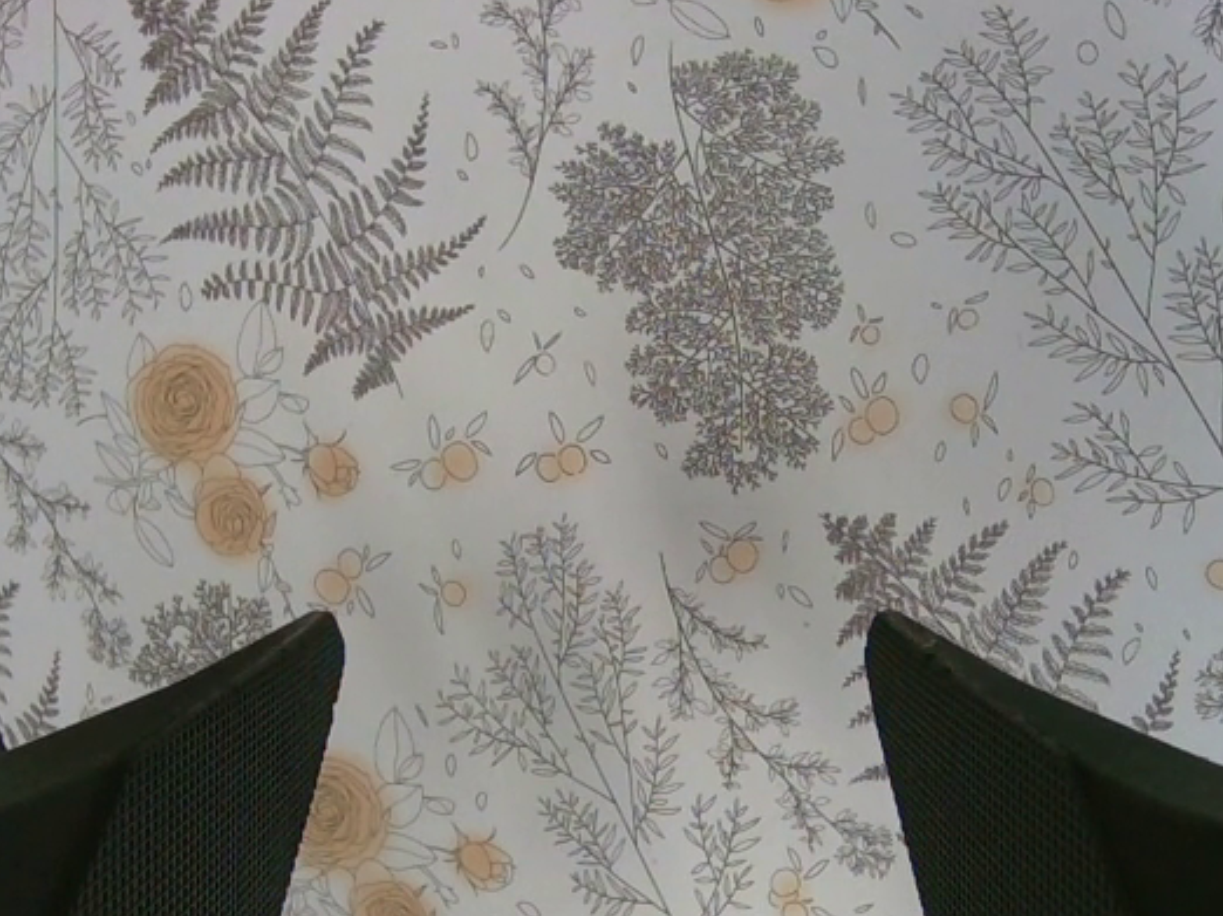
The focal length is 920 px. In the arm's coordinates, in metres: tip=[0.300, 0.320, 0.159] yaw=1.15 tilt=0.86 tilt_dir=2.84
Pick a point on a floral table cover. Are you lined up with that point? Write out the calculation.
Floral table cover: pixel (633, 411)
Where the gripper would land if lowered vertically: (668, 564)
Error right in the picture ≈ -0.011 m
Error up in the picture ≈ 0.047 m
Picture right, in the arm's axes = (cos(yaw), sin(yaw)) = (cos(1.15), sin(1.15)) = (0.408, 0.913)
Picture up, in the arm's axes = (-sin(yaw), cos(yaw)) = (-0.913, 0.408)
Move = error right * picture right + error up * picture up = -0.011 * (0.408, 0.913) + 0.047 * (-0.913, 0.408) = (-0.047, 0.009) m
New position = tip + move = (0.300, 0.320) + (-0.047, 0.009) = (0.253, 0.329) m
Length of the move = sqrt((-0.047)^2 + 0.009^2) = 0.048 m
Lined up (within 0.02 m)? 0.048 >= 0.02, so no
